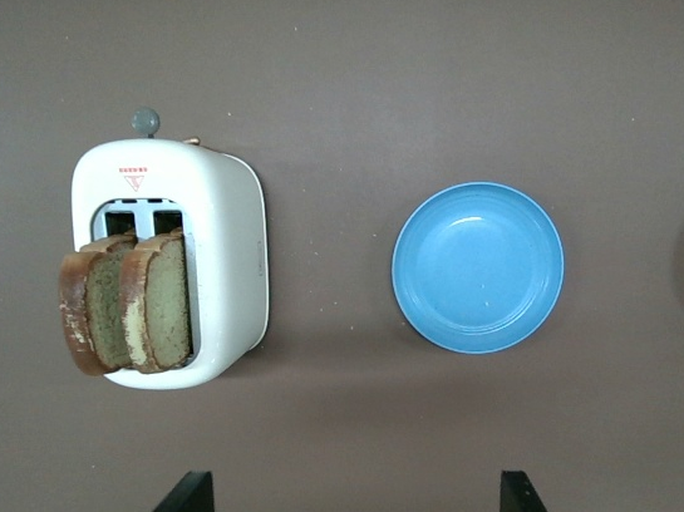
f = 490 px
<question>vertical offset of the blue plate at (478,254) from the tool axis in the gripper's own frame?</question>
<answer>0.077 metres up</answer>
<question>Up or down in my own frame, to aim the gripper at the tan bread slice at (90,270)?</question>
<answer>Up</answer>
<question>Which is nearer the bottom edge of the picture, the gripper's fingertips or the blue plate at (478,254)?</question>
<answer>The gripper's fingertips</answer>
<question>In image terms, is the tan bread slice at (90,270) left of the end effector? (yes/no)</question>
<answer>Yes</answer>
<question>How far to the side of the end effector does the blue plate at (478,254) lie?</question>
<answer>0.115 metres right</answer>
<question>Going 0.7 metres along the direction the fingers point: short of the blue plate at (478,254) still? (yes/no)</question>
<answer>No</answer>
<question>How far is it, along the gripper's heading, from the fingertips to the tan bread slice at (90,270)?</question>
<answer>About 0.202 metres</answer>
